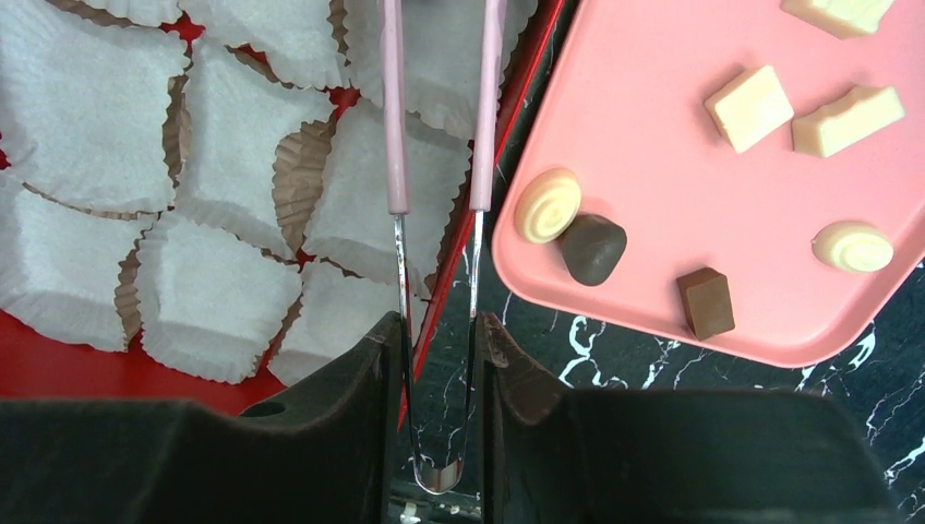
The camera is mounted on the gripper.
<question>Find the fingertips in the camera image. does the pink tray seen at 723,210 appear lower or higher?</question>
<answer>higher</answer>
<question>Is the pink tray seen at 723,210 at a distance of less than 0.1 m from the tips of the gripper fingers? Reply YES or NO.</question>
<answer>NO</answer>
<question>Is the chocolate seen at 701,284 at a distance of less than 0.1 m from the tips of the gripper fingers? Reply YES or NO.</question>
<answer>NO</answer>
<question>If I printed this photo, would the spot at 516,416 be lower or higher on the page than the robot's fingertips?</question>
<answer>lower</answer>
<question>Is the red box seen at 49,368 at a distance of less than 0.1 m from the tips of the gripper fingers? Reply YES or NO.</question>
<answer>NO</answer>
